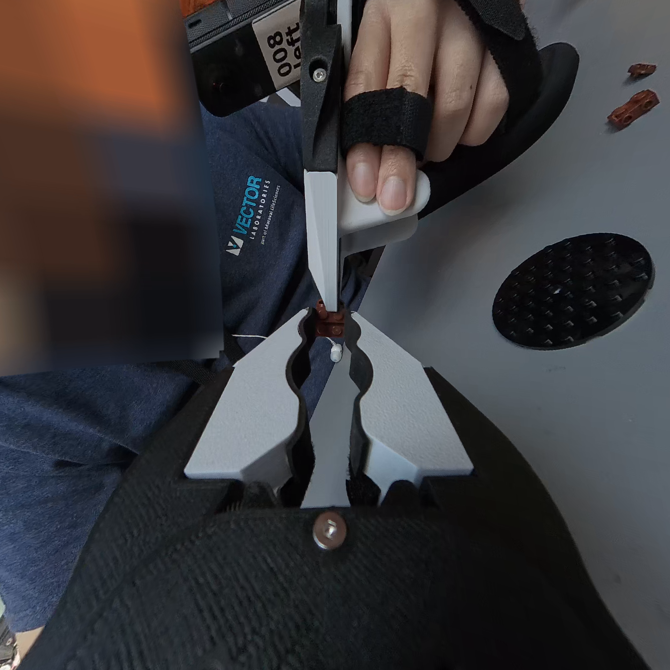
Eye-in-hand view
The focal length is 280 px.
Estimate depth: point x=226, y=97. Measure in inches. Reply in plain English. The distance between the lens and point x=226, y=97 is 7.1 inches.
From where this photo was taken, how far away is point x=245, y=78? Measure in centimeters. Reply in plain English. Seen from the camera, point x=245, y=78 lies at a depth of 17.4 centimeters.
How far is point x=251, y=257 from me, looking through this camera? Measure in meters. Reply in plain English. Point x=251, y=257 has a depth from the camera of 0.313 meters.
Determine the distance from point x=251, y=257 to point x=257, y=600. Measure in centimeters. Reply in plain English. Measured in 3D, the distance from point x=251, y=257 to point x=257, y=600 is 31.0 centimeters.
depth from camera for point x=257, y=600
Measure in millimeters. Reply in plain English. Relative to the camera, point x=257, y=600 sits at a depth of 42 millimeters.
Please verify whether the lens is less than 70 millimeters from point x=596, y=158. no
